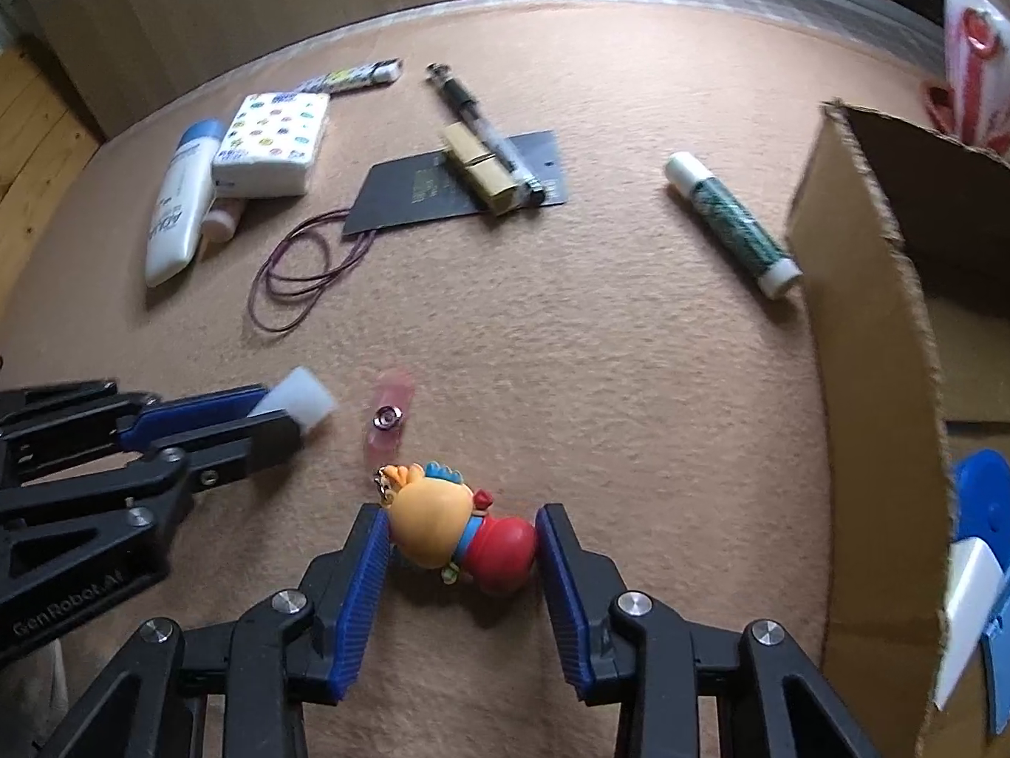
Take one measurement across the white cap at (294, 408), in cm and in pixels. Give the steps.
Actual span ~ 2.0 cm
Endpoints: (274, 386), (313, 429)
Span in pixels = sqrt((313 - 274)**2 + (429 - 386)**2) = 58 px
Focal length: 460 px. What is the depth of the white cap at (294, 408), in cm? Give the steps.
Depth = focal length * actual span / span in pixels = 460 * 2.0 / 58 = 15.9 cm
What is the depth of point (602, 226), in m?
0.163
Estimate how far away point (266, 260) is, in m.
0.199
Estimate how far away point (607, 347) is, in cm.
14.6
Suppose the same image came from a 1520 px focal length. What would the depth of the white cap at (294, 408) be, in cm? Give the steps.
Depth = focal length * actual span / span in pixels = 1520 * 2.0 / 58 = 52.4 cm
